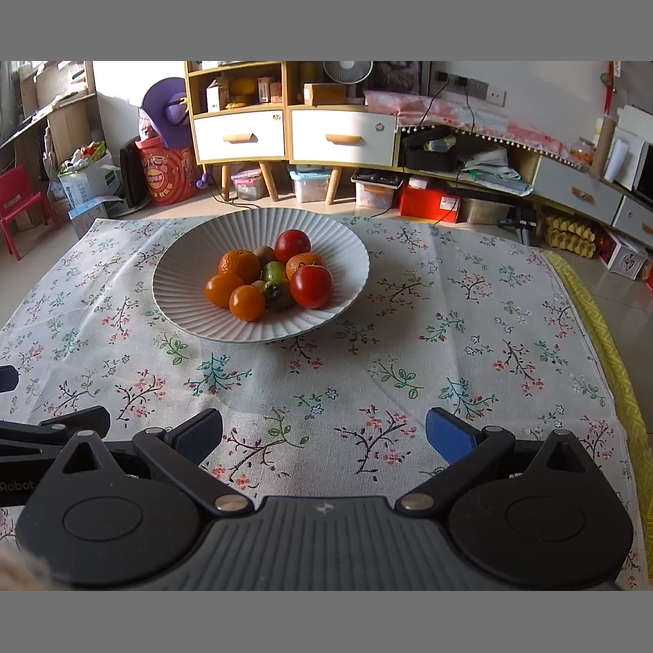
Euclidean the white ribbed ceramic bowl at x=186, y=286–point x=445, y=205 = 1045 mm
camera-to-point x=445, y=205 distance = 1050 mm
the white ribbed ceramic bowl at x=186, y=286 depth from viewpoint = 278 mm
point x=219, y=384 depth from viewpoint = 236 mm
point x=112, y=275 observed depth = 337 mm
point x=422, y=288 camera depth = 314 mm
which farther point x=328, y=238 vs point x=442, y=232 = Point x=442, y=232
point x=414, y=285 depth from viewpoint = 316 mm
